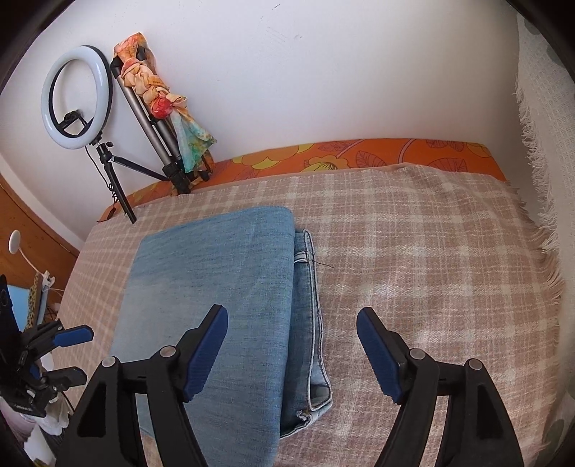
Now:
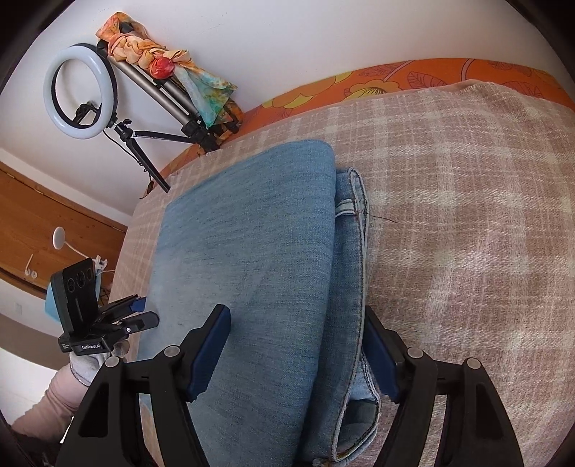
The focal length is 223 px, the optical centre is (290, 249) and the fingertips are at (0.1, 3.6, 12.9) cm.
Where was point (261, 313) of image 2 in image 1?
[245, 322]
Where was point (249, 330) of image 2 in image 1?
[235, 334]
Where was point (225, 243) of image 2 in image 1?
[212, 275]
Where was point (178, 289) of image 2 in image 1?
[162, 309]
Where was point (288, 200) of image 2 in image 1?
[263, 249]
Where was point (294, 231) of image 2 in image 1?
[268, 269]
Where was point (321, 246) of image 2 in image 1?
[286, 280]
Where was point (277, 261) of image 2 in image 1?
[256, 288]
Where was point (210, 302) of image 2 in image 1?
[199, 318]
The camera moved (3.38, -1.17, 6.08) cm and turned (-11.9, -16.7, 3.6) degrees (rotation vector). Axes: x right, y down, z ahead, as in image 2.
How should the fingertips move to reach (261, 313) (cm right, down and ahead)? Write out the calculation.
Same point in image 1: (245, 322)
Lens distortion: small
With the camera's turn undone = (245, 322) rotated by (11.9, 16.7, -3.6) degrees = (314, 273)
Shift in x = 314 - 261 = 53 px
Pixels from centre = 314 - 290 = 24 px
Depth = (focal length * move right - pixels from centre * move ahead) / shift = (223 * 3.38 - 24 * 6.08) / 53 = (753.74 - 145.92) / 53 = 607.82 / 53 = 11.5 cm
Right of the camera ~ -1.6 cm
Down from the camera ~ 3.5 cm
Offset = (right, down, depth) - fingertips = (-1.6, 3.5, 11.5) - (0.1, 3.6, 12.9) = (-1.7, -0.1, -1.4) cm
Between the fingers? yes
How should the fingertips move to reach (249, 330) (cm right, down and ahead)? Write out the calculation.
Same point in image 1: (235, 334)
Lens distortion: small
With the camera's turn undone = (235, 334) rotated by (11.9, 16.7, -3.6) degrees = (306, 284)
Shift in x = 306 - 249 = 57 px
Pixels from centre = 306 - 290 = 16 px
Depth = (focal length * move right - pixels from centre * move ahead) / shift = (223 * 3.38 - 16 * 6.08) / 57 = (753.74 - 97.28) / 57 = 656.46 / 57 = 11.5 cm
Right of the camera ~ -2.2 cm
Down from the camera ~ 4.5 cm
Offset = (right, down, depth) - fingertips = (-2.2, 4.5, 11.5) - (0.1, 3.6, 12.9) = (-2.3, 0.9, -1.4) cm
Between the fingers? maybe
